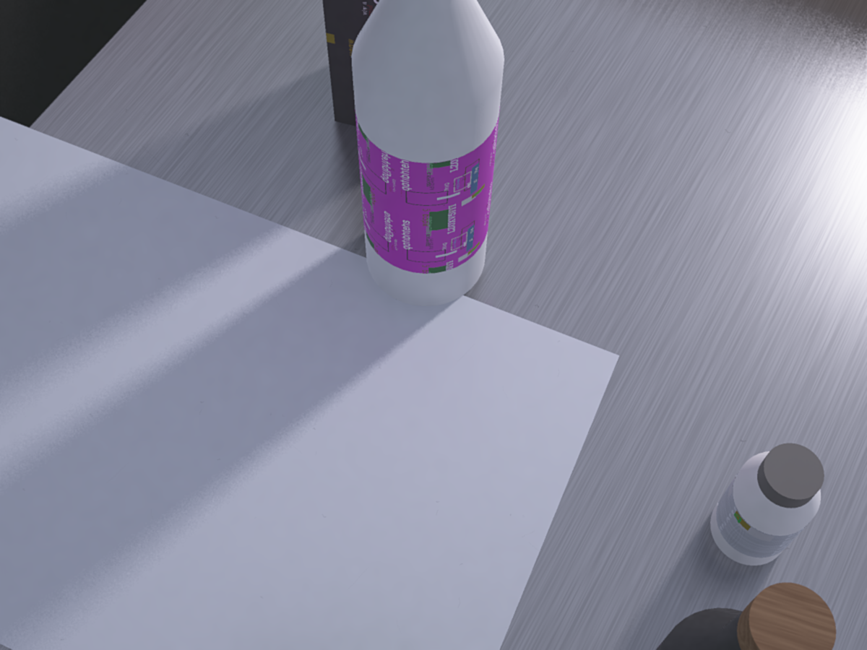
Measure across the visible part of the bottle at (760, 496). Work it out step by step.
Actual size ~ 4.2 cm
Edges: (736, 475), (800, 531)
Size in the image = sqrt((800 - 736)**2 + (531 - 475)**2) = 85 px
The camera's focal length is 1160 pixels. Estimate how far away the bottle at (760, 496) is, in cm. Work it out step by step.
Distance from the camera = focal length * actual size / size in the image = 1160 * 4.2 / 85 = 57.3 cm
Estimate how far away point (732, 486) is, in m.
0.614
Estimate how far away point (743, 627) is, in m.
0.408
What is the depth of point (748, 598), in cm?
63.8
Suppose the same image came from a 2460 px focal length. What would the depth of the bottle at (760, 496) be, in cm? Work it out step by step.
Distance from the camera = focal length * actual size / size in the image = 2460 * 4.2 / 85 = 121.6 cm
